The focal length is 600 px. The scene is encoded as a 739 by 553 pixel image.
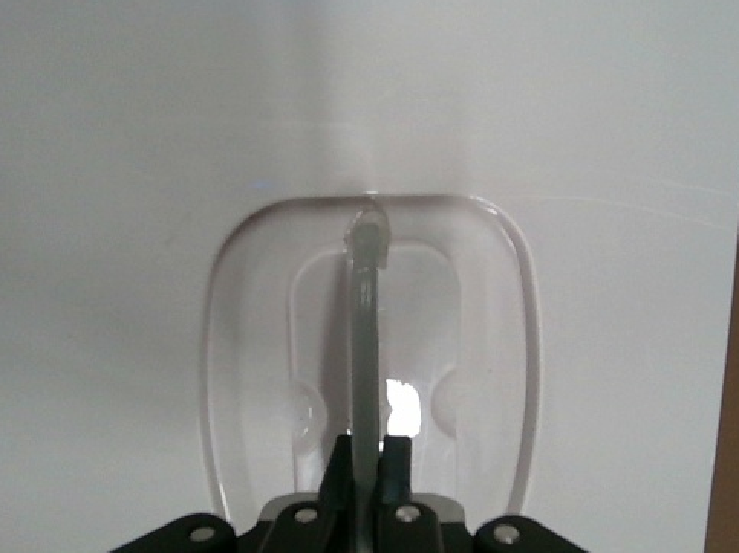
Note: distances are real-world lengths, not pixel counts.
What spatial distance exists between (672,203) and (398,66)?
11.5cm

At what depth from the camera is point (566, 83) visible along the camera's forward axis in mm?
196

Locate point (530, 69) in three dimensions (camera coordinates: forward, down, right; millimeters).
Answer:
(193, -69, 54)

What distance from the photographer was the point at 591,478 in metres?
0.239

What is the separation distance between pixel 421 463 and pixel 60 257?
0.137 m

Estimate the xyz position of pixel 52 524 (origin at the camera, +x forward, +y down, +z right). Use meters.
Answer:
(0.213, 0.086, -0.110)

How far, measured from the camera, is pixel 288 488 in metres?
0.204

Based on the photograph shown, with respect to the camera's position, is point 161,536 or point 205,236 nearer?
point 161,536

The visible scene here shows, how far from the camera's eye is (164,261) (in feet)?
0.633

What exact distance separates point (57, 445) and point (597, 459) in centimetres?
20.0

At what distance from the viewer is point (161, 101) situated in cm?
18.4

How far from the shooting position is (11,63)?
0.180m

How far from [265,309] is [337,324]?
24 mm

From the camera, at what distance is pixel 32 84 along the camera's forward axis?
181mm

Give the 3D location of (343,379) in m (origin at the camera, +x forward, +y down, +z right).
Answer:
(0.196, 0.034, -0.008)

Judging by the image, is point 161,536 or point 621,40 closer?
point 161,536

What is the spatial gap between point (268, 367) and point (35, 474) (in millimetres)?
87

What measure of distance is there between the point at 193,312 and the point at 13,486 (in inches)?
3.42

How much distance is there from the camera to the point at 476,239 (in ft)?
0.679

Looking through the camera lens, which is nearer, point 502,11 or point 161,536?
point 161,536

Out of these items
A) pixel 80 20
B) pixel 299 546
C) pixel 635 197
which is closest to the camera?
pixel 299 546

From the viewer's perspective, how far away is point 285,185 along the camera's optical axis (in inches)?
7.52

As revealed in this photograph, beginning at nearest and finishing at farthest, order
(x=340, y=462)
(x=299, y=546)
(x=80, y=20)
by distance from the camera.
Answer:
(x=299, y=546)
(x=340, y=462)
(x=80, y=20)
